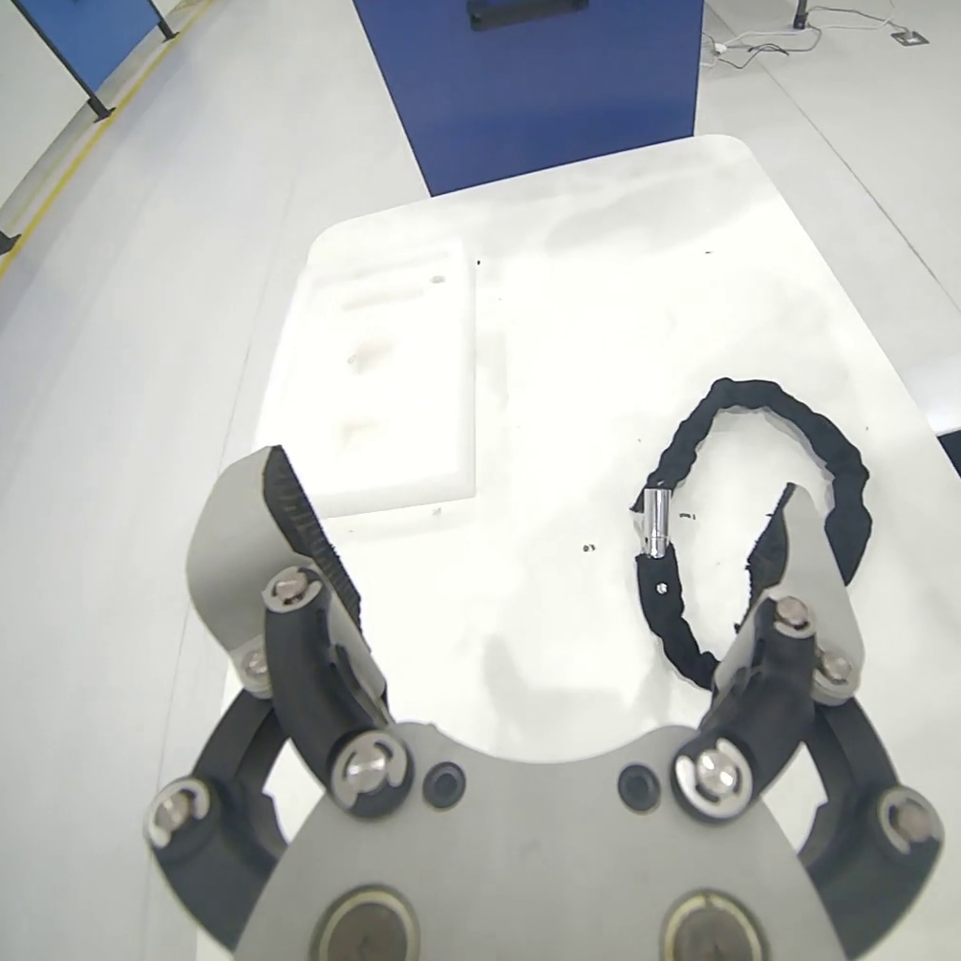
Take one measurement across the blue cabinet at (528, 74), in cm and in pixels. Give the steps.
Real span ~ 40.7 cm
Endpoints: (381, 74), (697, 74)
Apparent span = 697 - 381 = 316 px
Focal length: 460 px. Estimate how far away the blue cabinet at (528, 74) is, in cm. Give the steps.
Depth = focal length * real span / apparent span = 460 * 40.7 / 316 = 59.2 cm
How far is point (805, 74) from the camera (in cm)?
169.7
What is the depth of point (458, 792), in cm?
5.9
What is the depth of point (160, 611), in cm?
110.4
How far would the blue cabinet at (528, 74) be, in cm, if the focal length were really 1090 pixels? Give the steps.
Depth = focal length * real span / apparent span = 1090 * 40.7 / 316 = 140.4 cm
